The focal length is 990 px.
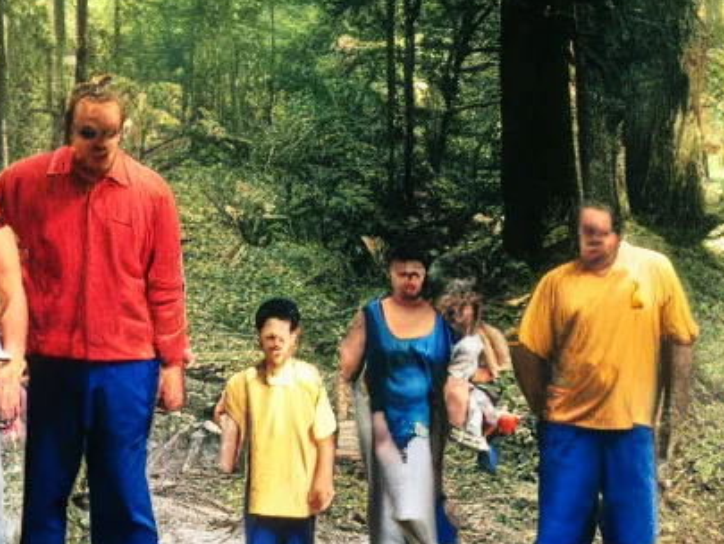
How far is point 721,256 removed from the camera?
788 cm

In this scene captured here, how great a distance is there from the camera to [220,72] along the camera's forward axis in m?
9.85

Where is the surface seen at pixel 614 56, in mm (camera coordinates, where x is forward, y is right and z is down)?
(7163, 1788, -1536)

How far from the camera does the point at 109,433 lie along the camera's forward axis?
387 cm

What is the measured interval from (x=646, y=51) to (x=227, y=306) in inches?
147

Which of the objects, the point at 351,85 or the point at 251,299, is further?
the point at 351,85

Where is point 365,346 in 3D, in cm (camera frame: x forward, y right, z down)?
(417, 1, 31)

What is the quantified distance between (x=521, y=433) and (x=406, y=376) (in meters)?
2.29

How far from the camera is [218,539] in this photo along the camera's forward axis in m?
5.19

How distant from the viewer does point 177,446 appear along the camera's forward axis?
595 cm

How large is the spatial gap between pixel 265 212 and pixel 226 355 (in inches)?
77.2

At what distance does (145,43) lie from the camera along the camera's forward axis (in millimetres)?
9734

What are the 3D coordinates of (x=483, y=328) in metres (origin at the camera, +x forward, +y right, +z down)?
(4.84, 0.58, 0.27)

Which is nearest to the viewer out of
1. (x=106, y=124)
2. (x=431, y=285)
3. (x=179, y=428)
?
(x=106, y=124)

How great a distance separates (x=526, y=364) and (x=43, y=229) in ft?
6.99

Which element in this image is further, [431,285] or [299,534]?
[431,285]

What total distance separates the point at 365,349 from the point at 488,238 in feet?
10.1

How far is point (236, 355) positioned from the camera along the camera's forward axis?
6.78 m

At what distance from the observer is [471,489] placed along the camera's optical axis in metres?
5.70

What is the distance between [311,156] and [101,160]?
15.9 feet

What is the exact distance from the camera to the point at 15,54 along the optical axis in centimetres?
912

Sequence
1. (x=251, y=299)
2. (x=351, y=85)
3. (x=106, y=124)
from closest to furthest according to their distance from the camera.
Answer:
(x=106, y=124) < (x=251, y=299) < (x=351, y=85)
